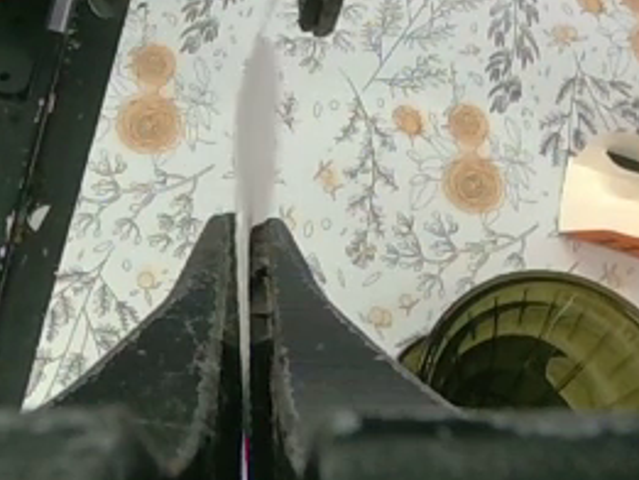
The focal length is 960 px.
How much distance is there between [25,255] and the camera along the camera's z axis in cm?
53.3

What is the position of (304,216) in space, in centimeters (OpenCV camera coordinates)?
(-0.9, -1.5, 57.2)

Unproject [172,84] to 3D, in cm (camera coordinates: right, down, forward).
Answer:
(-9.1, -9.6, 58.1)

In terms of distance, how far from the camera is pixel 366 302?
0.563 meters

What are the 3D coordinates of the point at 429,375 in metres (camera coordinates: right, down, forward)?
(0.037, 0.045, 0.334)

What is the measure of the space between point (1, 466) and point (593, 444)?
0.81 inches

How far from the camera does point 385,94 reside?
0.610 meters

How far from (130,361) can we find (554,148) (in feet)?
1.844

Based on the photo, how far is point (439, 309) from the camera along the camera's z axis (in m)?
0.572

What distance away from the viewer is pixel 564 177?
0.618 meters

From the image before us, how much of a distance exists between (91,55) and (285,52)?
0.400ft

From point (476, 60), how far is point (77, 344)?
314 mm

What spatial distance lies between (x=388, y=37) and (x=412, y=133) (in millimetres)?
69

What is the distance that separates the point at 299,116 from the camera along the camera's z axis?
0.593 meters

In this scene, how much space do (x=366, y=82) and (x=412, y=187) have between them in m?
0.075

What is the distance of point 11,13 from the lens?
0.560 meters

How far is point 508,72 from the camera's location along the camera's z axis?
63.5 cm

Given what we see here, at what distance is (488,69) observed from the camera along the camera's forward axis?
0.633 metres
